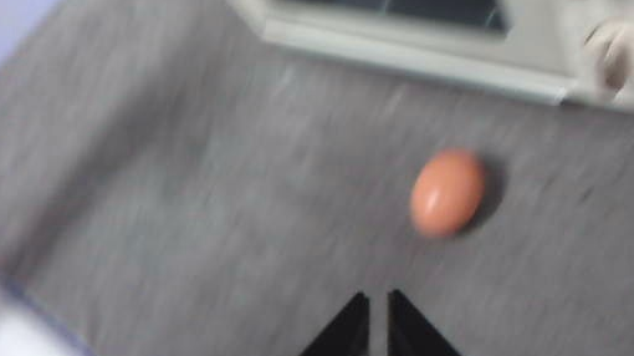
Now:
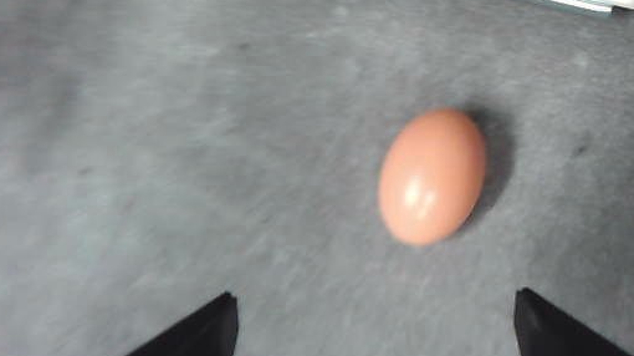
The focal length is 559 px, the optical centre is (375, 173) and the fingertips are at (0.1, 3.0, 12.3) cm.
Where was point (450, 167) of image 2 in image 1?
[458, 188]
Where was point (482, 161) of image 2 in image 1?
[481, 183]
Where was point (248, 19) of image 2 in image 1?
[328, 109]
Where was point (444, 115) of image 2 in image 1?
[457, 160]
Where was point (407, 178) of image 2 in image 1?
[429, 194]
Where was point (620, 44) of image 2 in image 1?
[574, 123]
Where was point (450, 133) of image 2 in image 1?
[459, 170]
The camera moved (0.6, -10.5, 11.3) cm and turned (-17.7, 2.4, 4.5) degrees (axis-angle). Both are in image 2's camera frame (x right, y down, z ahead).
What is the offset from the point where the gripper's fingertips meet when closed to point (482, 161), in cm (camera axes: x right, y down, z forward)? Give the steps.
Same point in image 1: (481, 183)
Lens distortion: small
Corrected for the turn = (481, 183) rotated by (17.7, -2.4, -4.5) degrees = (455, -2)
Shift in y = -2 - 161 = -163 px
Pixels from centre = -2 - 173 = -175 px
Depth = (focal length * move down - pixels from centre * move ahead) / shift = (559 * (-10.5) - (-175) * 11.3) / (-163) = (-5869.5 - (-1977.5)) / (-163) = -3892 / (-163) = 23.9 cm
Right of the camera = (x - centre x) * depth / focal length = (482 - 375) * 23.9 / 559 = 4.6 cm
Down from the camera = (y - centre y) * depth / focal length = (161 - 173) * 23.9 / 559 = -0.5 cm
From the fingertips = (right, down, depth) - fingertips = (4.6, -0.5, 23.9) - (0.1, 3.0, 12.3) = (4.5, -3.5, 11.6) cm
Would the fingertips close on that exact spot? no
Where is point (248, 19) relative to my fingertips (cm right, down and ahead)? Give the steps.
Same point in image 1: (328, 109)
Lens distortion: small
Corrected for the turn = (328, 109) rotated by (17.7, -2.4, -4.5) degrees = (286, -74)
Shift in y = -74 - 19 = -93 px
Pixels from centre = -74 - 173 = -247 px
Depth = (focal length * move down - pixels from centre * move ahead) / shift = (559 * (-10.5) - (-247) * 11.3) / (-93) = (-5869.5 - (-2791.1)) / (-93) = -3078.4 / (-93) = 33.1 cm
Right of the camera = (x - centre x) * depth / focal length = (248 - 375) * 33.1 / 559 = -7.5 cm
Down from the camera = (y - centre y) * depth / focal length = (19 - 173) * 33.1 / 559 = -9.1 cm
From the fingertips = (right, down, depth) - fingertips = (-7.5, -9.1, 33.1) - (0.1, 3.0, 12.3) = (-7.6, -12.1, 20.8) cm
Would the fingertips close on that exact spot? no
